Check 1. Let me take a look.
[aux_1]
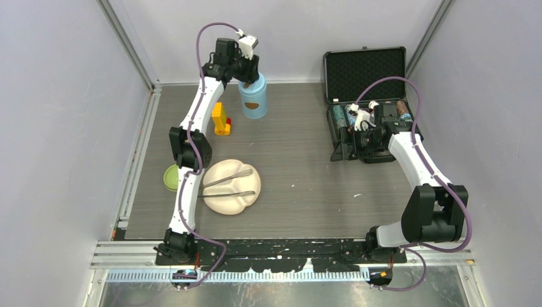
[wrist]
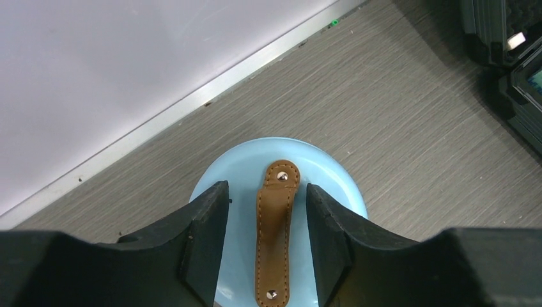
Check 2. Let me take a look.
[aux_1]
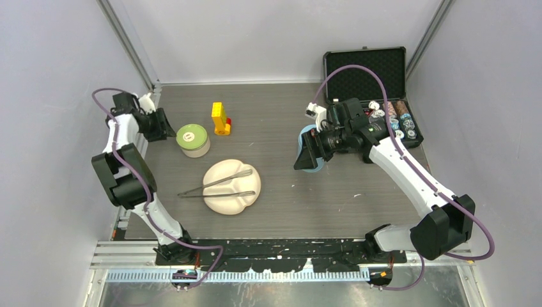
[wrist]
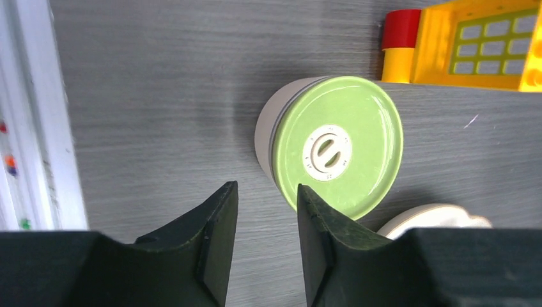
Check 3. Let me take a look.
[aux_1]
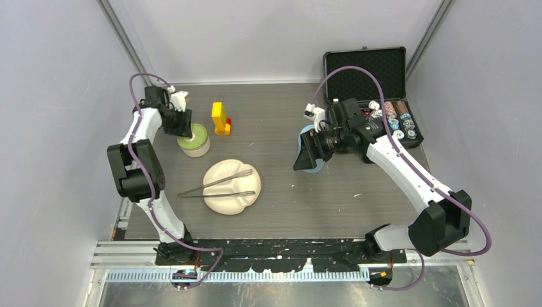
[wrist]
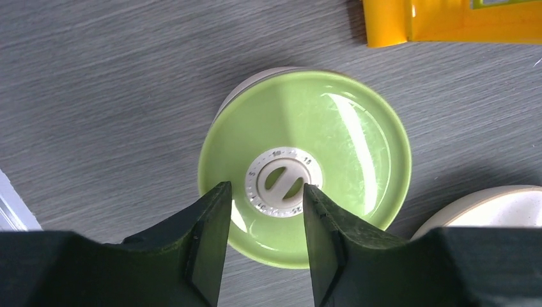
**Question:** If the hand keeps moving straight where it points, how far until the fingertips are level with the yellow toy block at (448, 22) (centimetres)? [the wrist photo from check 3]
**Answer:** Approx. 7.2 centimeters

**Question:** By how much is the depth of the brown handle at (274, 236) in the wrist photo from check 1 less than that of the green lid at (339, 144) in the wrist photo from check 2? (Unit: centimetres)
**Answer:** 6.6 centimeters

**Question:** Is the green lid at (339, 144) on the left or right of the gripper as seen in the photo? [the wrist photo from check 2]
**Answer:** Right

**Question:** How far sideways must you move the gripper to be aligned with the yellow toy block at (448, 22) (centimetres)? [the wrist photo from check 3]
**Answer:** 10.1 centimeters right

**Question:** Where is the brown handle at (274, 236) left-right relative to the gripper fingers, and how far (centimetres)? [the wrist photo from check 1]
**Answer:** 0.5 centimeters right

